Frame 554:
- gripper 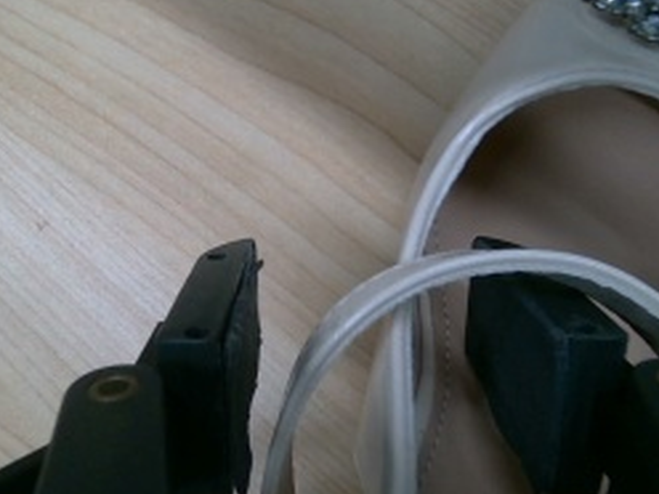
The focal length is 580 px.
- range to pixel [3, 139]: 14 centimetres.
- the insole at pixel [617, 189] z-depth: 11 centimetres.
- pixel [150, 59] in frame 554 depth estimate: 14 centimetres.
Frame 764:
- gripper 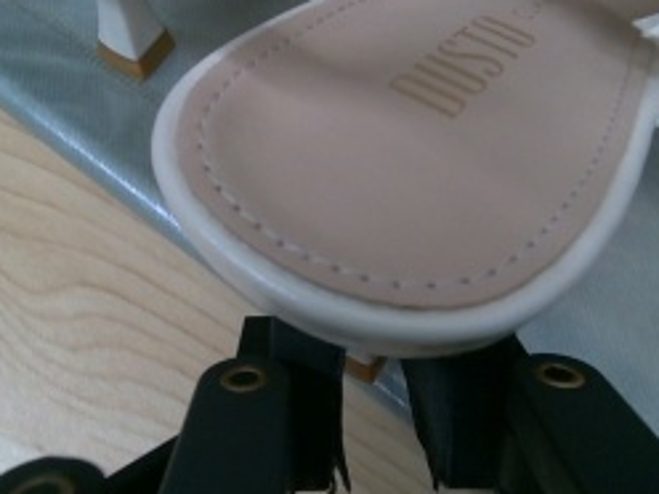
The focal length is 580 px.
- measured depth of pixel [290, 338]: 8 centimetres.
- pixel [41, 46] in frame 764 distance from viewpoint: 16 centimetres.
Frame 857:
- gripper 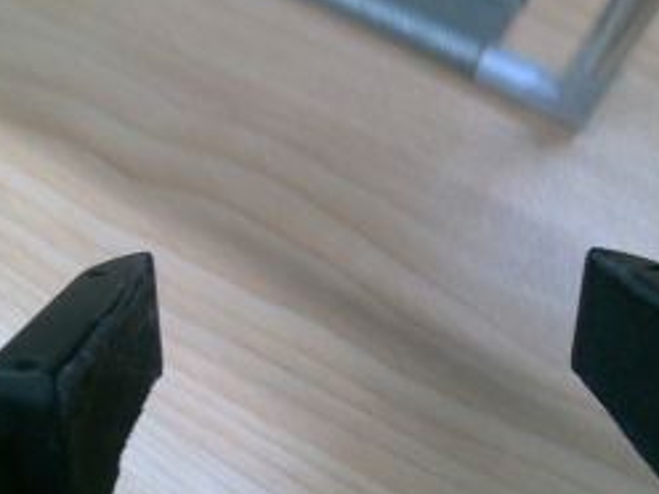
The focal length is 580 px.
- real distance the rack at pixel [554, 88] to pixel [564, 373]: 8 centimetres.
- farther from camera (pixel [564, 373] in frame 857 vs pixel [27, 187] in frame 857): Pixel [27, 187] in frame 857.
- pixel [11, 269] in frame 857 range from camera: 17 centimetres.
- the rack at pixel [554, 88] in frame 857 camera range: 16 centimetres.
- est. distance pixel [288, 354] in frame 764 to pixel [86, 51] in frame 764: 12 centimetres.
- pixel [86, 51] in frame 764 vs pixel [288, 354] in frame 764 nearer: Pixel [288, 354] in frame 764.
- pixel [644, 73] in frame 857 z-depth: 17 centimetres.
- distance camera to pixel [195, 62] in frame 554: 14 centimetres.
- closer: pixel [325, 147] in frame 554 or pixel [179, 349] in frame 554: Pixel [179, 349] in frame 554.
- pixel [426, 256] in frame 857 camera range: 16 centimetres.
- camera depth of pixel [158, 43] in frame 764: 16 centimetres.
